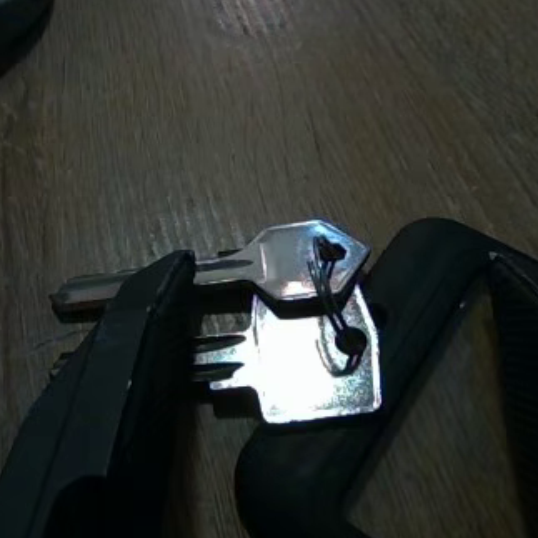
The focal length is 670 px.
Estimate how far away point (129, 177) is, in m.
0.131
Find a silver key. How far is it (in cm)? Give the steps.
Position in the image: (290, 362)
Edge pixels: (196, 367), (376, 349)
Span in the image = √((376 - 196)² + (367 - 349)²) = 181 px
True span ≈ 2.8 cm
Distance from the camera = focal length · true span / span in the image = 670 · 2.8 / 181 = 10.4 cm
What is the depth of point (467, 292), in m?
0.116
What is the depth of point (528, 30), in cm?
16.4
